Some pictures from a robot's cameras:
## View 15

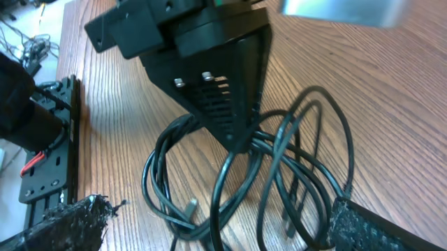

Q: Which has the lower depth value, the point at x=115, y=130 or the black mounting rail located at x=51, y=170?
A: the black mounting rail located at x=51, y=170
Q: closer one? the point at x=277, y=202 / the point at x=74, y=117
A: the point at x=277, y=202
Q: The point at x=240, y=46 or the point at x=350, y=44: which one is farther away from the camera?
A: the point at x=350, y=44
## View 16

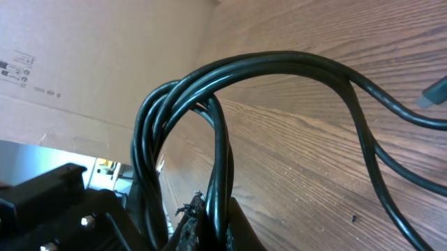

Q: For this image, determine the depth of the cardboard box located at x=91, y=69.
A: 82.2 centimetres
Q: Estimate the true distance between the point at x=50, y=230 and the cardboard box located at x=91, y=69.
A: 84.6 centimetres
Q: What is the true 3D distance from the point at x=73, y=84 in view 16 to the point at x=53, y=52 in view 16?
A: 11.8 centimetres
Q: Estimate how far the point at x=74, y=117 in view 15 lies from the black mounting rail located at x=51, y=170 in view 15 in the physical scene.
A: 10.1 centimetres
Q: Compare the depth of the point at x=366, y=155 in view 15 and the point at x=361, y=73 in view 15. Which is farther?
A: the point at x=361, y=73 in view 15
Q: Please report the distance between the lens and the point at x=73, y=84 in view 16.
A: 80.8 centimetres
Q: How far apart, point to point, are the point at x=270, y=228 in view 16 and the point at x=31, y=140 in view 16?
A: 87.3 centimetres
